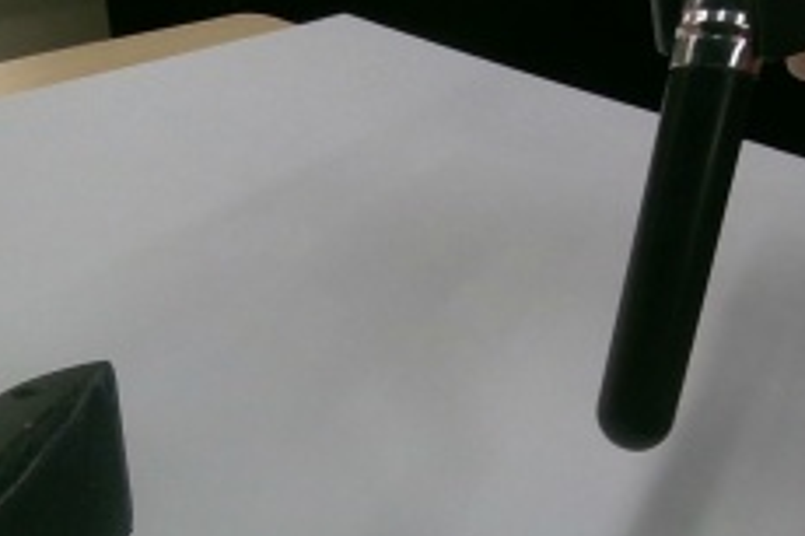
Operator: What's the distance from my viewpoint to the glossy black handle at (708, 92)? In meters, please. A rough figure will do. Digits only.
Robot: 0.14
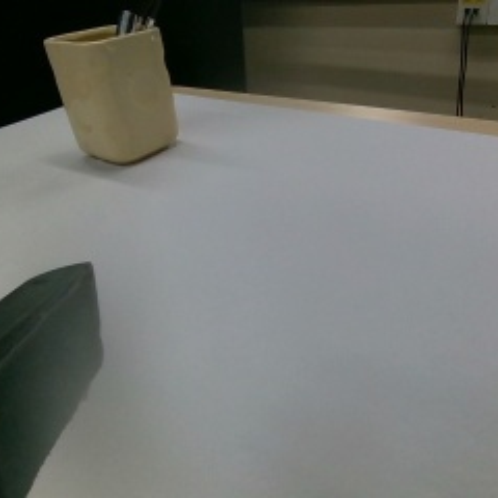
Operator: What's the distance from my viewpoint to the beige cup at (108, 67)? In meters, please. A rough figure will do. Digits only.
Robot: 0.37
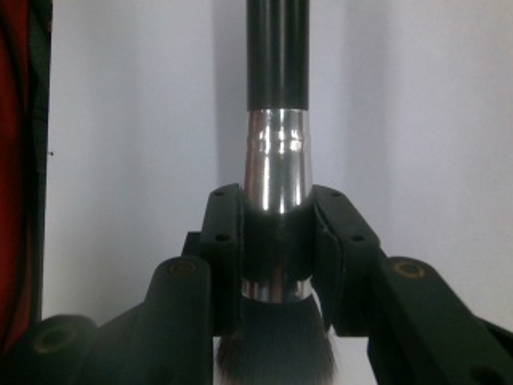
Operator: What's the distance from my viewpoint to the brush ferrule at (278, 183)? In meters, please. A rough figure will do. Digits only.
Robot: 0.08
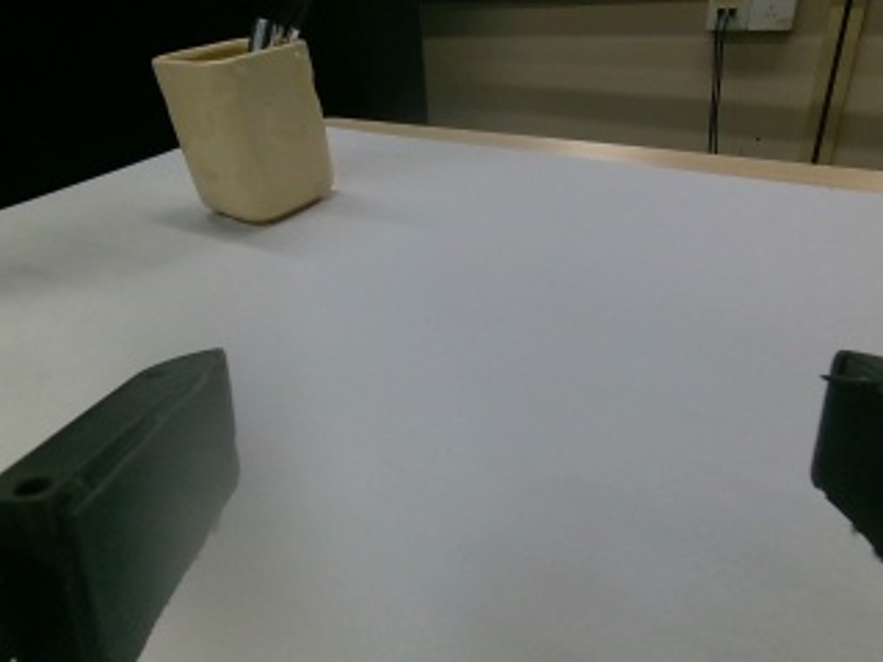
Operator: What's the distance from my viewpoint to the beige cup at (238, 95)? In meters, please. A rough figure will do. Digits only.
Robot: 0.37
